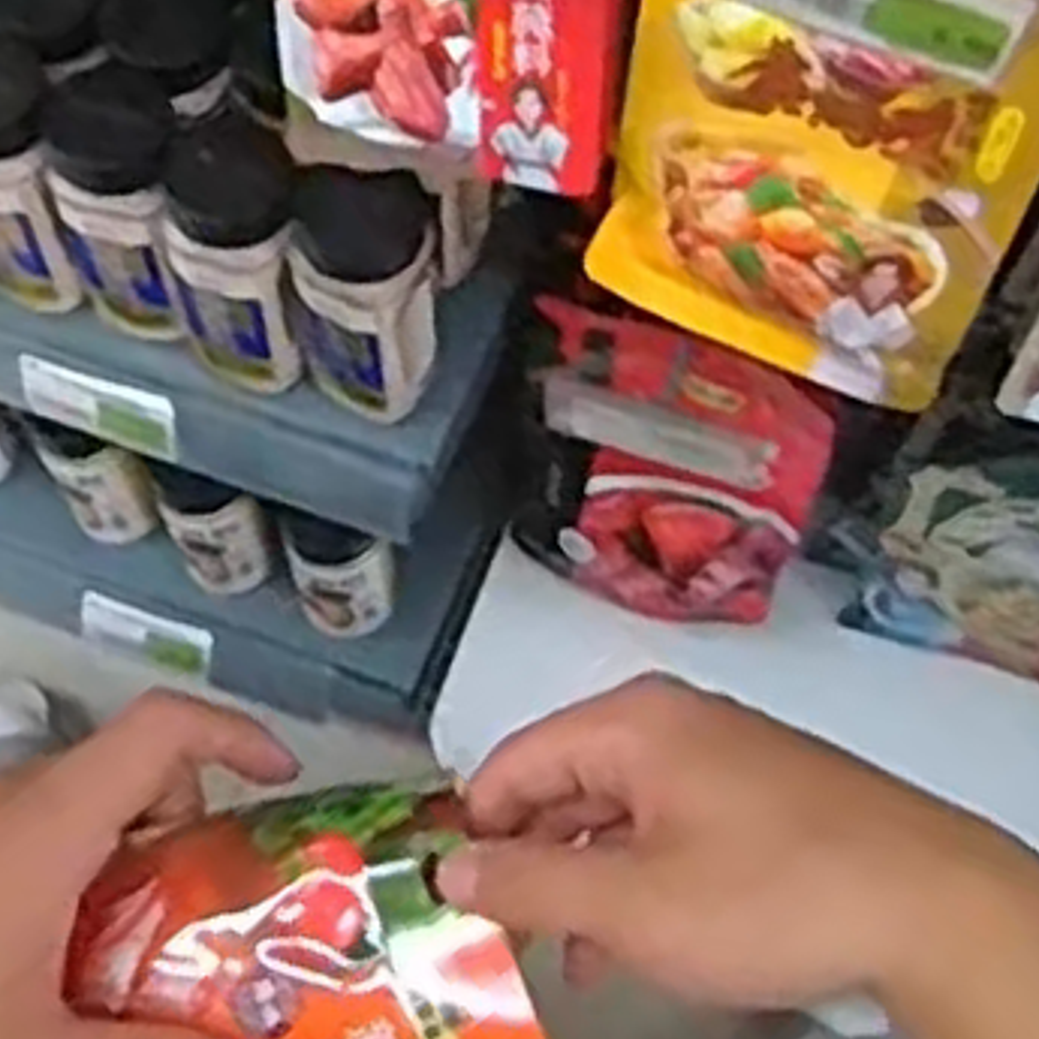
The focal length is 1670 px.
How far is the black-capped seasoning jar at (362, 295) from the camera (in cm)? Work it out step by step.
Edges: (374, 173), (374, 421)
Physical span ≈ 11.3 cm
Span in the image = 421 - 173 = 248 px
Depth = focal length · physical span / span in the image = 1670 · 11.3 / 248 = 76.1 cm
